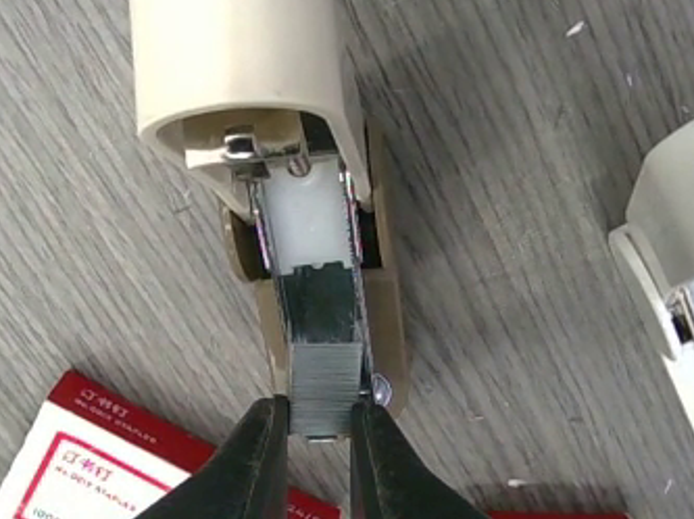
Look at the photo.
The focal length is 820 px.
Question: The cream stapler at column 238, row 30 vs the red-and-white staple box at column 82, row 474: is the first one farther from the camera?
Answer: No

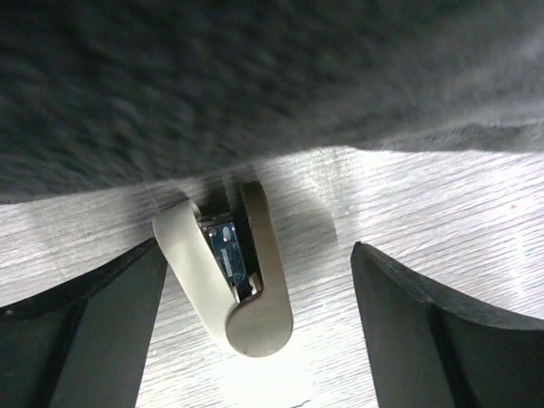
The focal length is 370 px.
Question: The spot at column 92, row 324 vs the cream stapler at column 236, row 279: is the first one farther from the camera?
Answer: No

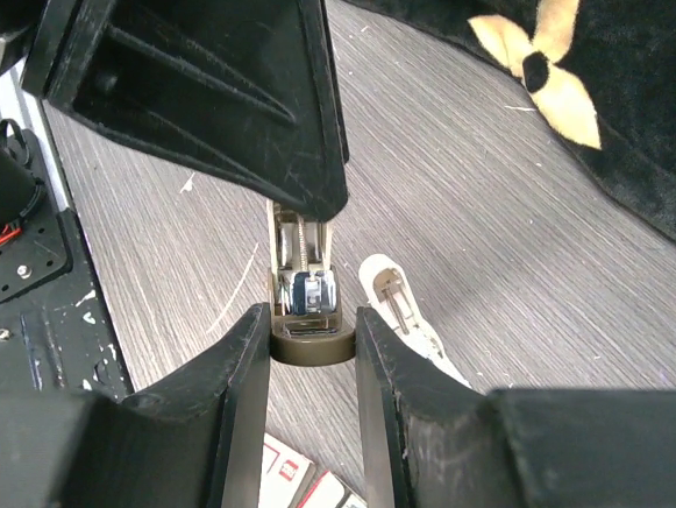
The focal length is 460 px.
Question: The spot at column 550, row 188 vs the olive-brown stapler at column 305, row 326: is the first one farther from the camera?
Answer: Yes

